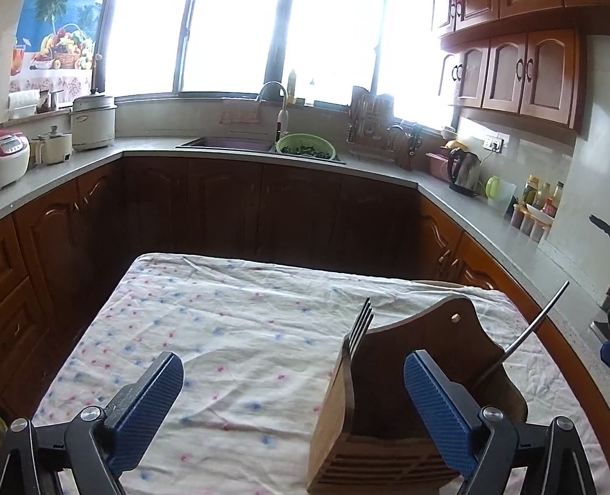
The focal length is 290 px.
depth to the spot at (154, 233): 136 cm
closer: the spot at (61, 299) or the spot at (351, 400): the spot at (351, 400)
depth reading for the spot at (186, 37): 152 cm
